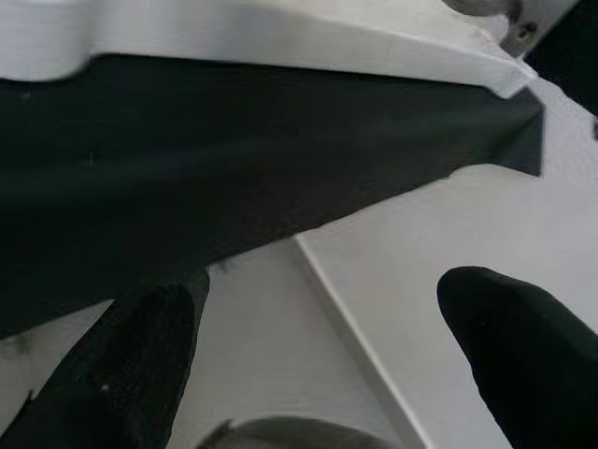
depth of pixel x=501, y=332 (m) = 0.08
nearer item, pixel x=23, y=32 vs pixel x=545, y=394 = pixel x=545, y=394
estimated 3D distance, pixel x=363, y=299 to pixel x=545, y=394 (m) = 0.87
